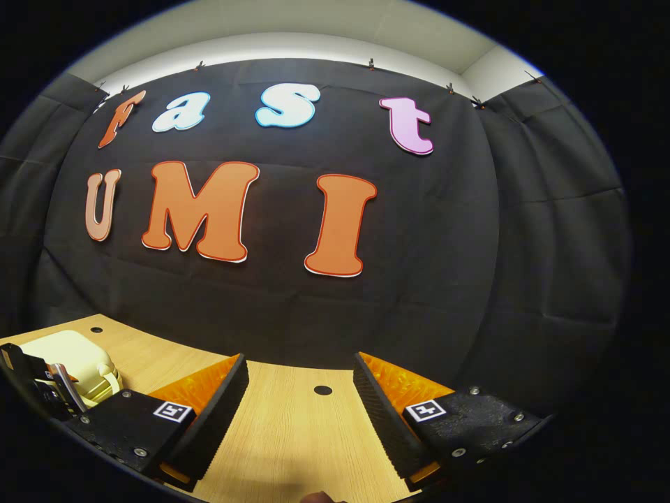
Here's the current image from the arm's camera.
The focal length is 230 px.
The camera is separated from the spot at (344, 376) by 629 millimeters.
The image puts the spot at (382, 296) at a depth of 638 millimeters.
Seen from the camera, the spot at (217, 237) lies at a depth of 556 millimeters.
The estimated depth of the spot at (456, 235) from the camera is 647 millimeters.
